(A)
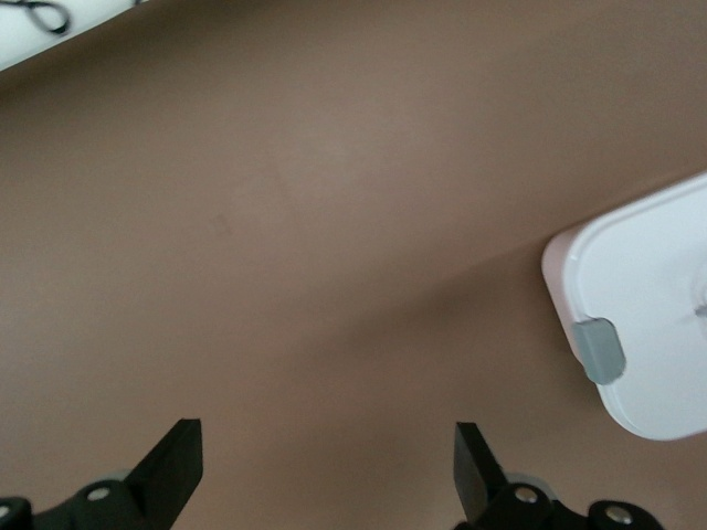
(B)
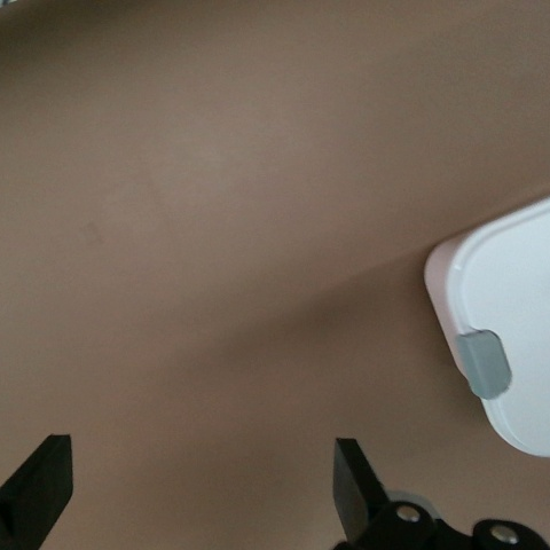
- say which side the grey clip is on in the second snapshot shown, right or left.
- Right.
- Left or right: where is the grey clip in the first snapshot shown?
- Right.
